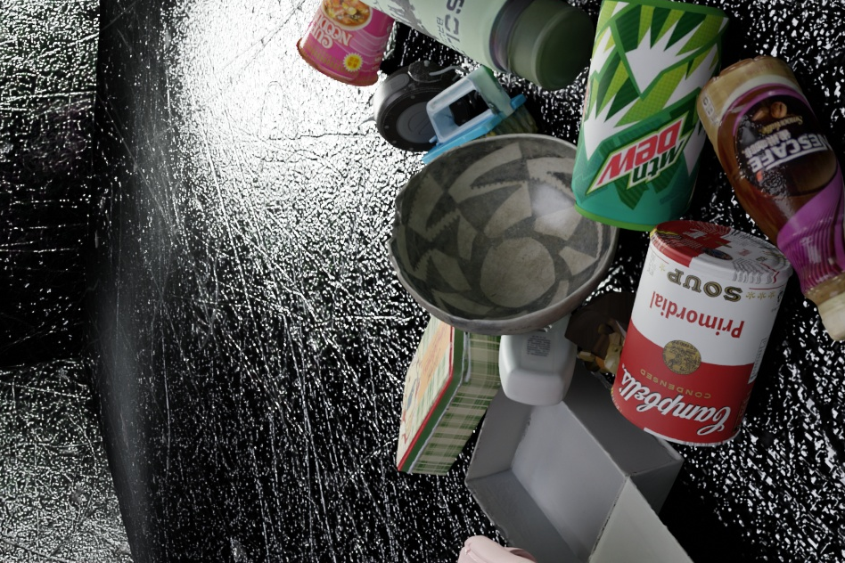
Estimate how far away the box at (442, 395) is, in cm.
74.9
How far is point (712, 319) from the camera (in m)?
0.47
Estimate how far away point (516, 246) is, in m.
0.60
